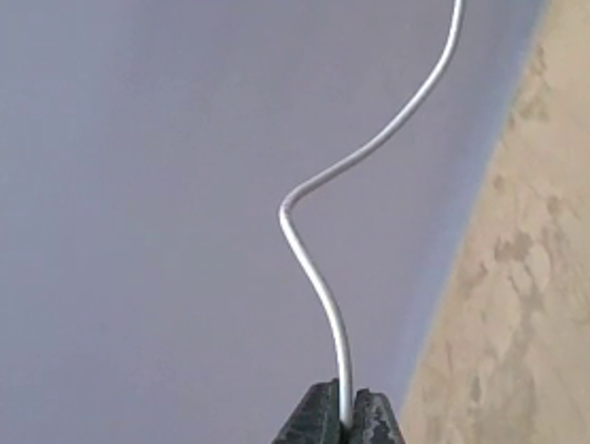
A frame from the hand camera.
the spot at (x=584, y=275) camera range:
60 cm
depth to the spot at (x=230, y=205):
72 cm
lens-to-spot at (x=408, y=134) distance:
75 cm
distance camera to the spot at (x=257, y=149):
72 cm
